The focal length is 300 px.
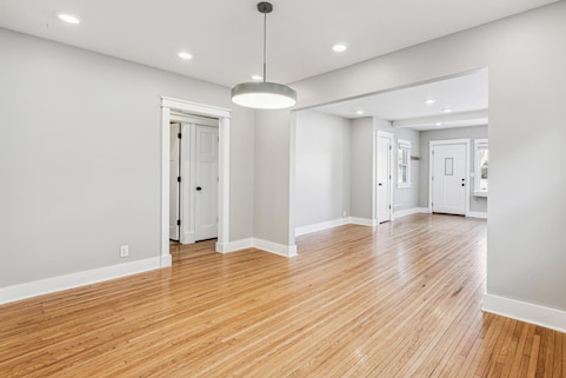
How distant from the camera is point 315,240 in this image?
18.4 feet

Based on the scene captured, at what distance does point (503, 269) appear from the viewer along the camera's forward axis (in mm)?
2485

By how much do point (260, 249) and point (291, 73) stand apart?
2.79 m

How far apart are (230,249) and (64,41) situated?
10.8ft

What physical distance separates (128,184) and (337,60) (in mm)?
2947

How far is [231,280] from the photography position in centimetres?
363

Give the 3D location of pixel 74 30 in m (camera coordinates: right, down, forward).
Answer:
(-1.99, -1.55, 3.05)

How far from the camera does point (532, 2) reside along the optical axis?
84.5 inches

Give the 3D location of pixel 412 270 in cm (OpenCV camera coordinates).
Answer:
(168, 103, 378)

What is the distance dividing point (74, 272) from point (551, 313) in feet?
15.0

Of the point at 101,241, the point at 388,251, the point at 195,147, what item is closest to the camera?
the point at 101,241

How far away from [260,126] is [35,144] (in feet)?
9.13

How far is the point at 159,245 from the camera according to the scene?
4.16 m

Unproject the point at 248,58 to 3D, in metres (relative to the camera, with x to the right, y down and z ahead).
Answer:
(-0.39, -1.55, 3.54)

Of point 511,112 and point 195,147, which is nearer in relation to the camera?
point 511,112

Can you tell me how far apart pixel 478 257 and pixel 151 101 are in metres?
5.03

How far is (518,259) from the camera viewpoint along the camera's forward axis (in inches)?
94.4

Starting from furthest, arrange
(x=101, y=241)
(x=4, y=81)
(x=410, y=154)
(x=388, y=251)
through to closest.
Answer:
(x=410, y=154), (x=388, y=251), (x=101, y=241), (x=4, y=81)

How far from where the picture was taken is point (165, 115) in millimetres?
4106

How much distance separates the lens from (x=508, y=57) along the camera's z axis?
237cm

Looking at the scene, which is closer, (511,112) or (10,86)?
(511,112)

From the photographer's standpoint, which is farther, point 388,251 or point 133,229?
point 388,251

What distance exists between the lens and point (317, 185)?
6.51 m
